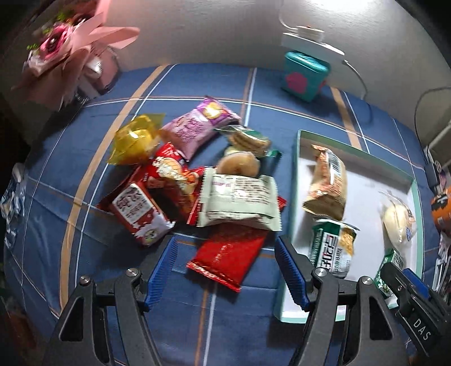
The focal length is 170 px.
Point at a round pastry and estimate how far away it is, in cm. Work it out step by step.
Position in the image: (241, 163)
Endpoints: (219, 161), (259, 165)
Apparent span = sqrt((259 - 219)**2 + (165 - 161)**2) = 40 px
Real span ~ 4.6 cm
Distance = focal length * real span / apparent span = 170 * 4.6 / 40 = 19.5 cm
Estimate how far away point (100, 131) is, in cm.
25.4
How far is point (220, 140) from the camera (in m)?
0.236
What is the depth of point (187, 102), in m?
0.270
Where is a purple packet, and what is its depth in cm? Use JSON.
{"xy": [193, 129], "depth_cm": 20.6}
